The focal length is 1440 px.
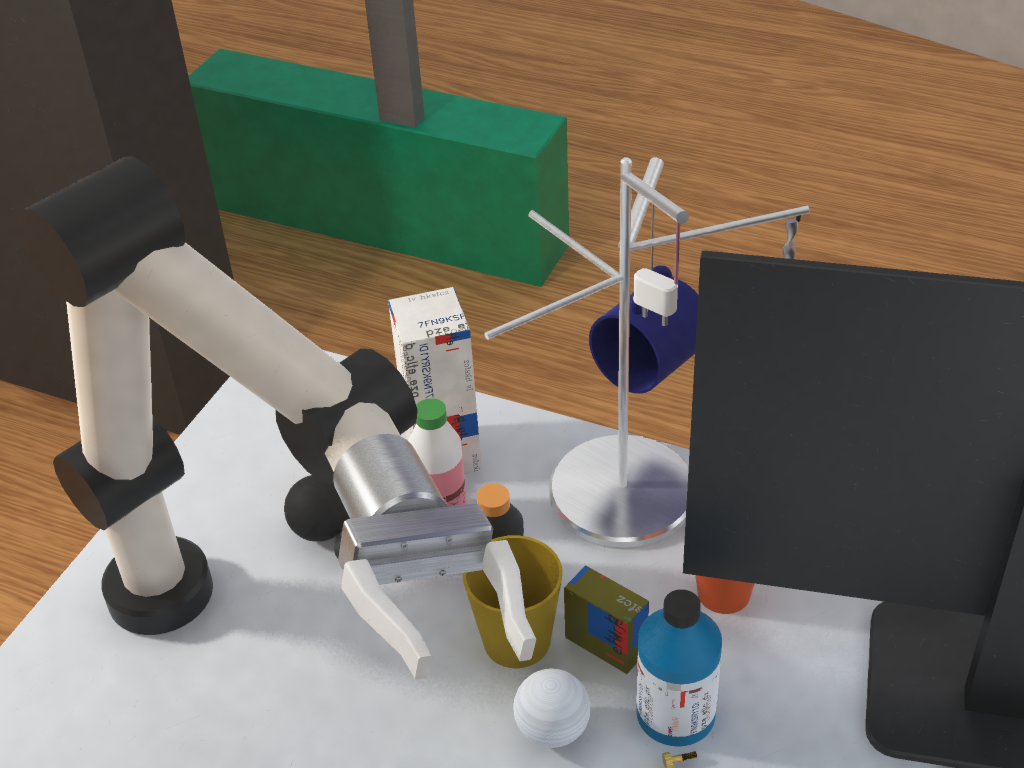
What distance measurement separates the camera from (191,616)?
136.4 cm

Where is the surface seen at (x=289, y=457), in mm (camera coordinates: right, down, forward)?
(-237, 78, 1530)

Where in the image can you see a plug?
(655,293)

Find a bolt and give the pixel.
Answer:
[676,758]

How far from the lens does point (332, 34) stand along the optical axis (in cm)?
412.9

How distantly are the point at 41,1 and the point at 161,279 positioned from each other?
1.473 metres

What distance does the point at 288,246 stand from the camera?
338.8 cm

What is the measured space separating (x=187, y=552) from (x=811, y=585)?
1.947 ft

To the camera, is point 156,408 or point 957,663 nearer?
point 957,663

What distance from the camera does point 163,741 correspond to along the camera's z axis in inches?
50.17

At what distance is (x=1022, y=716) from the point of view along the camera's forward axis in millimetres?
1238

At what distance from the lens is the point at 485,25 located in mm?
4128

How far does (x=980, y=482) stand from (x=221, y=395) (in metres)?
0.853

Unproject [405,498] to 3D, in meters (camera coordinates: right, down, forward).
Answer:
(-0.076, 0.082, 1.024)

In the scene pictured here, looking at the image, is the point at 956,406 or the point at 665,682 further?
the point at 665,682

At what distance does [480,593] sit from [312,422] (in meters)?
0.295

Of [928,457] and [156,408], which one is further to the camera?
[156,408]

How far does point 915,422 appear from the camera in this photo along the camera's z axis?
1.076m

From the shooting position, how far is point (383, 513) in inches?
40.27
